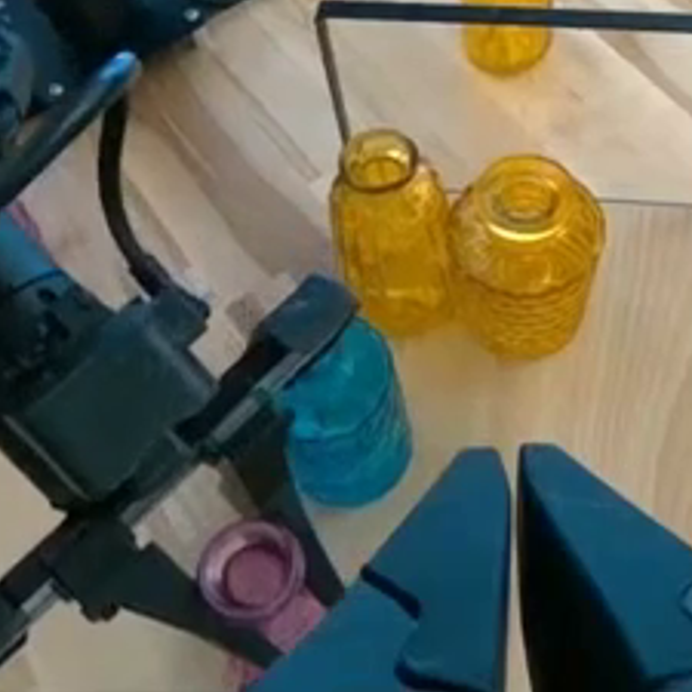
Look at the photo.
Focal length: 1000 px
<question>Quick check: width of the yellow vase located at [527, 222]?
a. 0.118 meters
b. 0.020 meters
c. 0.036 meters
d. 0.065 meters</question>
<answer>d</answer>
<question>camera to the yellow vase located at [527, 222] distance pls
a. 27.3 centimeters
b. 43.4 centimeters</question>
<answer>b</answer>
